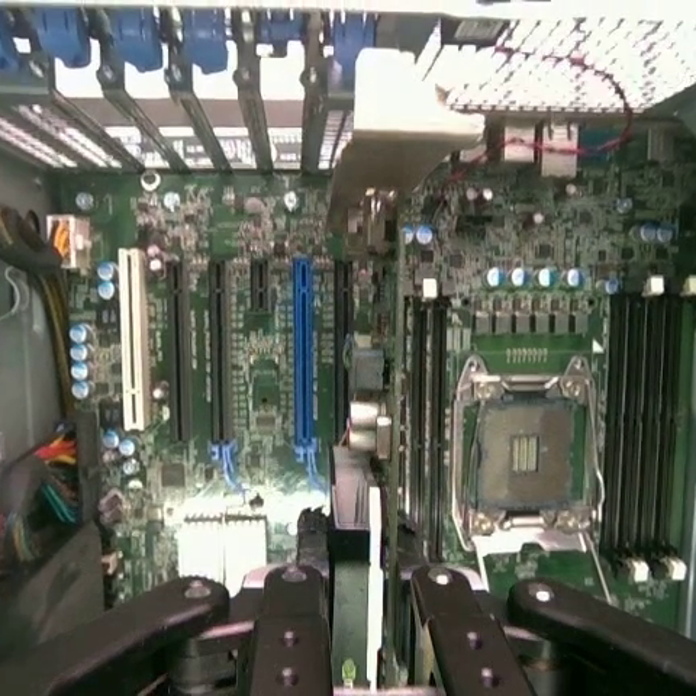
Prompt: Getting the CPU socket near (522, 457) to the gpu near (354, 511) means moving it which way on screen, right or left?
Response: left

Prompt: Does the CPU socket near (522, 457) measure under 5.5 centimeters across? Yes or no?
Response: No.

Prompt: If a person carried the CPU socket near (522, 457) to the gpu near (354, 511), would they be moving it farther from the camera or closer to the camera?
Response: closer

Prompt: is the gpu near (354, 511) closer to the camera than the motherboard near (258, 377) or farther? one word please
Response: closer

